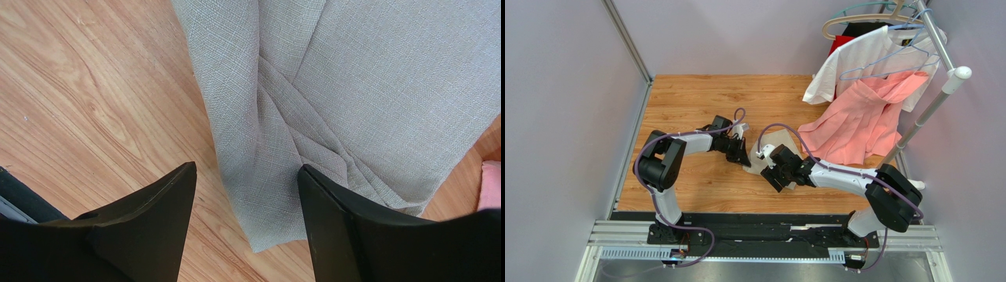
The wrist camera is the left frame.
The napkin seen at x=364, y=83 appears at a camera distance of 15.8 cm.
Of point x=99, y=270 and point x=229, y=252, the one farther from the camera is point x=229, y=252.
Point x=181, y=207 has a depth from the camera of 11.8 cm.
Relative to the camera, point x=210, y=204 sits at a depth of 17.9 cm.
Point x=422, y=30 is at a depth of 15.0 cm.
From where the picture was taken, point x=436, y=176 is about 17.6 cm away.
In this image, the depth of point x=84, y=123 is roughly 15.7 cm.
